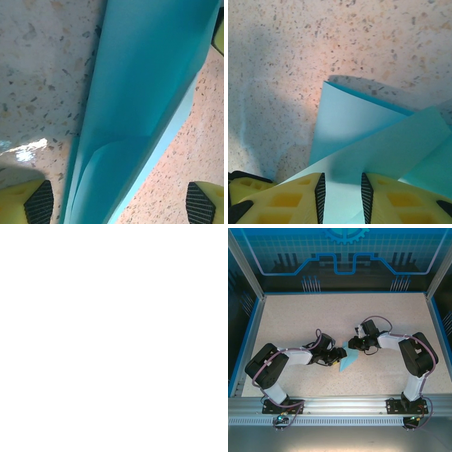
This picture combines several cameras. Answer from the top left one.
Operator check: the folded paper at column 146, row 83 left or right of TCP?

right

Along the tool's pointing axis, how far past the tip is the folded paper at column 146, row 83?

1.4 in

